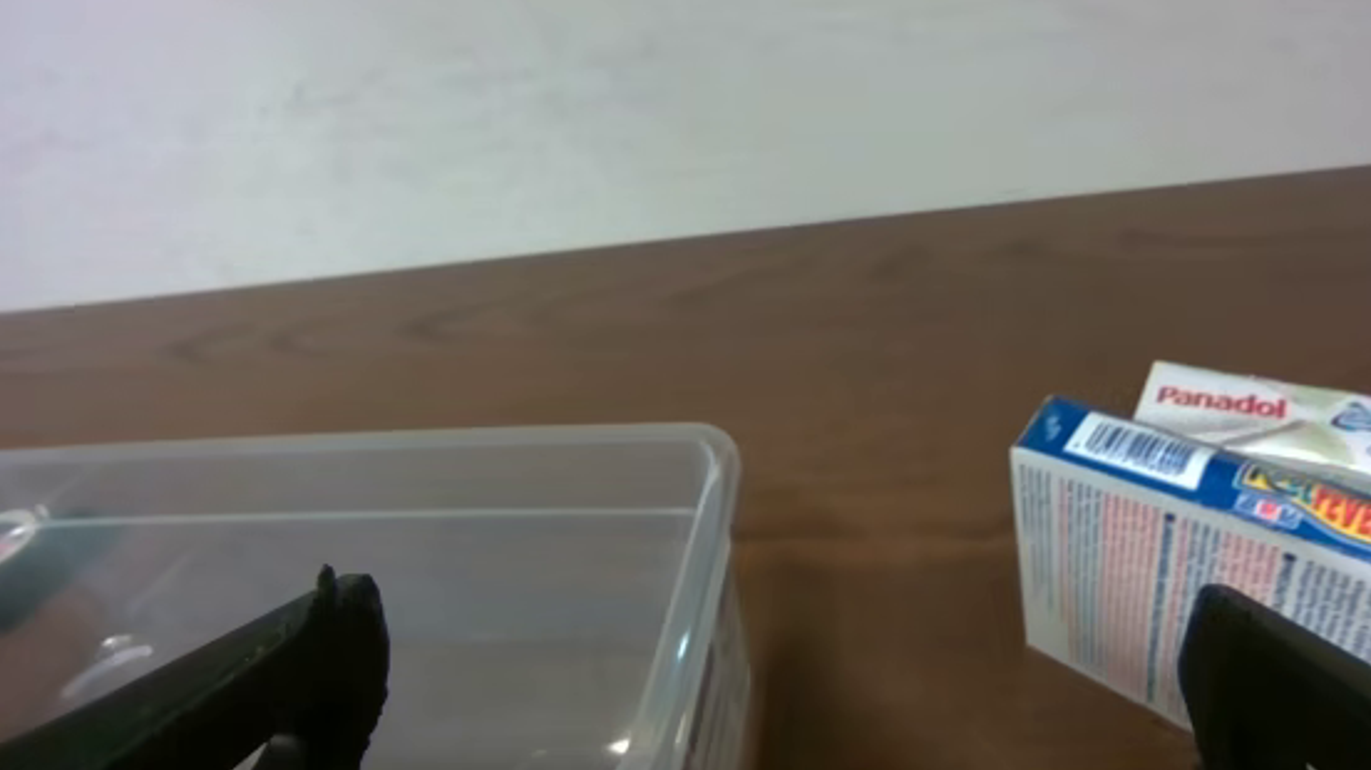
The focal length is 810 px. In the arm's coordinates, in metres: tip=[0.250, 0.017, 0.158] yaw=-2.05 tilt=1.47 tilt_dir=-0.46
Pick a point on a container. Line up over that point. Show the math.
Container: pixel (537, 537)
Where the gripper would land: below the picture
Error right in the picture ≈ -0.110 m
Error up in the picture ≈ 0.147 m
Picture right, in the arm's axes = (cos(yaw), sin(yaw)) = (cos(-2.05), sin(-2.05)) = (-0.461, -0.887)
Picture up, in the arm's axes = (-sin(yaw), cos(yaw)) = (0.887, -0.461)
Move = error right × picture right + error up × picture up = -0.110 × (-0.461, -0.887) + 0.147 × (0.887, -0.461) = (0.181, 0.030) m
New position = tip + move = (0.250, 0.017) + (0.181, 0.030) = (0.431, 0.047) m
Distance to move = √(0.181² + 0.030²) = 0.183 m
Lined up before moving (within 0.02 m)? 0.183 ≥ 0.02, so no
